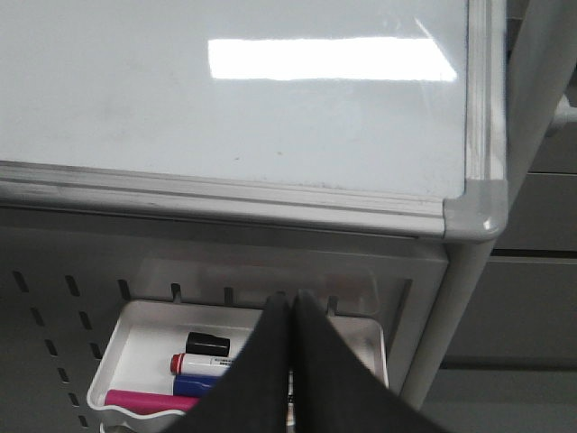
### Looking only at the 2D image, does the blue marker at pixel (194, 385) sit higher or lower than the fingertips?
In the 2D image, the blue marker at pixel (194, 385) appears lower than the fingertips.

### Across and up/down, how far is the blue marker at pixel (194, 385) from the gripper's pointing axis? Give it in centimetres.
The gripper should go 6.7 cm to the left and 15.4 cm down.

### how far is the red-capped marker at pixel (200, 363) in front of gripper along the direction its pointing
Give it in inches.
I'd say 6.5 in.

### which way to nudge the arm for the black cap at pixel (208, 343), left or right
The black cap at pixel (208, 343)? left.

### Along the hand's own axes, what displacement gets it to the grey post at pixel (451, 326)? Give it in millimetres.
In the gripper's frame, the offset from the fingertips to the grey post at pixel (451, 326) is 117 mm to the right, 123 mm down and 171 mm forward.

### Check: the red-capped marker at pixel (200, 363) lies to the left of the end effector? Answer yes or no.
yes

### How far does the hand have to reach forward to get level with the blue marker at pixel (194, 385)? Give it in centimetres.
About 14.8 cm.

